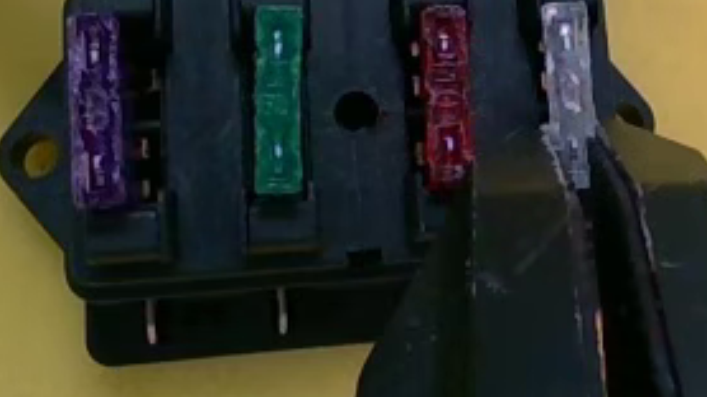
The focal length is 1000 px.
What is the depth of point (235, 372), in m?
0.129
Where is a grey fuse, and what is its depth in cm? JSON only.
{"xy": [563, 87], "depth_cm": 11.3}
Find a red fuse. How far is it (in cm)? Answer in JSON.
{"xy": [441, 97], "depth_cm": 11.8}
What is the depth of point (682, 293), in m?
0.069
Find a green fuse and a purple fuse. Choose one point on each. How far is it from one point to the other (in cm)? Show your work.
Green fuse: at (275, 103), depth ~ 12.1 cm
Purple fuse: at (97, 113), depth ~ 11.6 cm
Difference in the image plane ~ 2.0 cm
Depth difference = 12.1 - 11.6 = 0.5 cm
Total distance = sqrt(difference in the image plane**2 + depth difference**2) = sqrt(2.0**2 + 0.5**2) = 2.1 cm
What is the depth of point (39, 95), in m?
0.129
